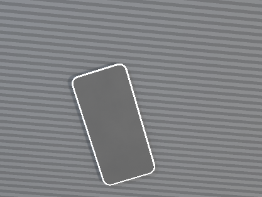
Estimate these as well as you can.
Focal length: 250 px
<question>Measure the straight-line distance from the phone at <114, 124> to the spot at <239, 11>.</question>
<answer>21.7 cm</answer>
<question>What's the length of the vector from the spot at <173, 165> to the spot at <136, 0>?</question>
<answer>22.4 cm</answer>
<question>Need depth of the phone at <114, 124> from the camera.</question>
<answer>32.3 cm</answer>
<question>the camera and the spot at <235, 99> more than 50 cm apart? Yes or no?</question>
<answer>no</answer>
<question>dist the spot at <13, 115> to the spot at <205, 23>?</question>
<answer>27.9 cm</answer>
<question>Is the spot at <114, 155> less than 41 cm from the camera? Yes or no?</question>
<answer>yes</answer>
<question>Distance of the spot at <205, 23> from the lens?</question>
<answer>33.3 cm</answer>
